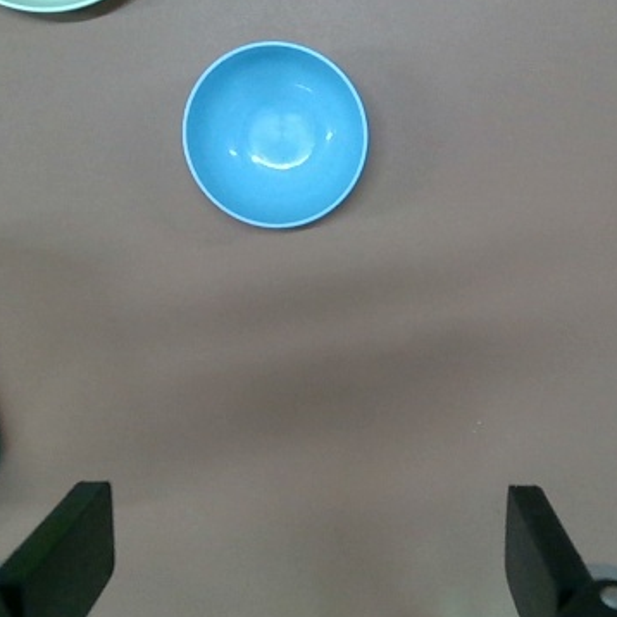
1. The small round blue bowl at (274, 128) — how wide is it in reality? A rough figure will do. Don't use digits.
One hundred thirty-six millimetres
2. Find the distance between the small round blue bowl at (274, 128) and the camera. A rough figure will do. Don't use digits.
Five hundred twenty-four millimetres
